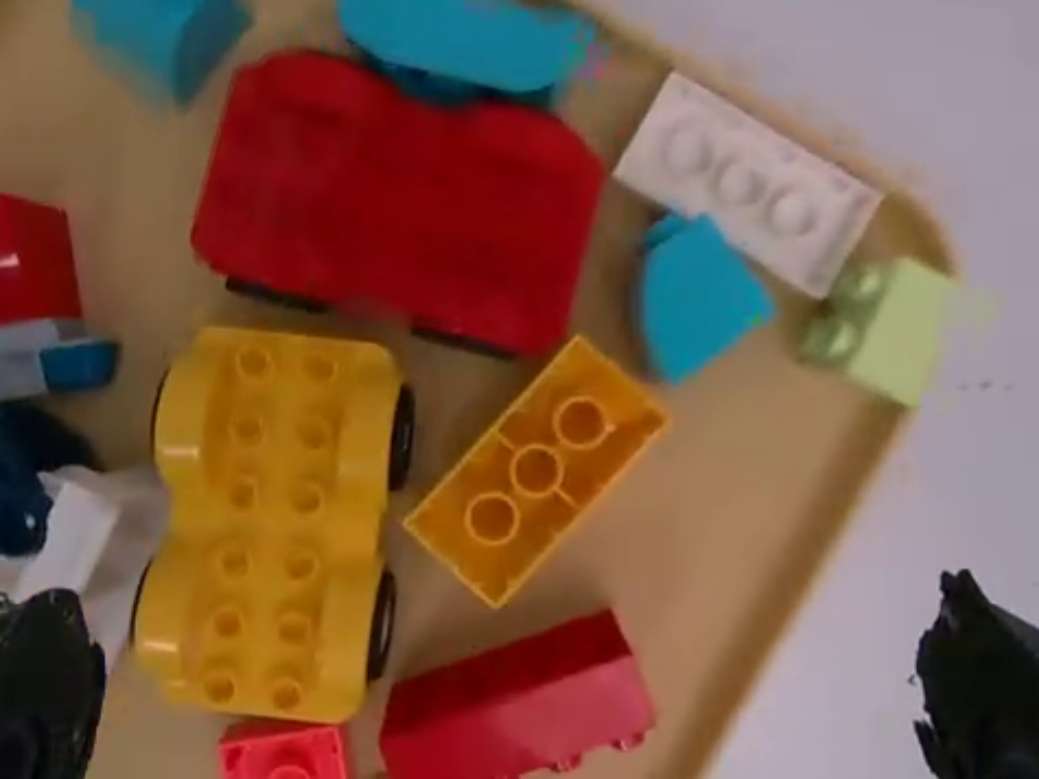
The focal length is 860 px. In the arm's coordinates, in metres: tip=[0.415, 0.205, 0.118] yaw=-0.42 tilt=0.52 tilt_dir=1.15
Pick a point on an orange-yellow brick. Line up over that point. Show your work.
Orange-yellow brick: pixel (536, 471)
Spot straight below the gripper: (501, 502)
Gap right in the image: about 0.010 m
Gap up in the image: about 0.008 m
Image right, in the arm's axes = (cos(yaw), sin(yaw)) = (cos(-0.42), sin(-0.42)) = (0.913, -0.408)
Image up, in the arm's axes = (-sin(yaw), cos(yaw)) = (0.408, 0.913)
Move = gap right * image right + gap up * image up = 0.010 * (0.913, -0.408) + 0.008 * (0.408, 0.913) = (0.012, 0.003) m
Goal = tip + move = (0.415, 0.205) + (0.012, 0.003) = (0.427, 0.208) m
Distance to move = sqrt(0.012^2 + 0.003^2) = 0.012 m
Lined up before moving (within 0.02 m)? 0.012 < 0.02, so yes
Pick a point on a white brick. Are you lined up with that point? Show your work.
White brick: pixel (746, 184)
Spot straight below the gripper: (501, 502)
Gap right in the image: about 0.066 m
Gap up in the image: about 0.082 m
Image right, in the arm's axes = (cos(yaw), sin(yaw)) = (cos(-0.42), sin(-0.42)) = (0.913, -0.408)
Image up, in the arm's axes = (-sin(yaw), cos(yaw)) = (0.408, 0.913)
Move = gap right * image right + gap up * image up = 0.066 * (0.913, -0.408) + 0.082 * (0.408, 0.913) = (0.094, 0.048) m
Goal = tip + move = (0.415, 0.205) + (0.094, 0.048) = (0.509, 0.253) m
Distance to move = sqrt(0.094^2 + 0.048^2) = 0.106 m
Lined up (within 0.02 m)? 0.106 >= 0.02, so no
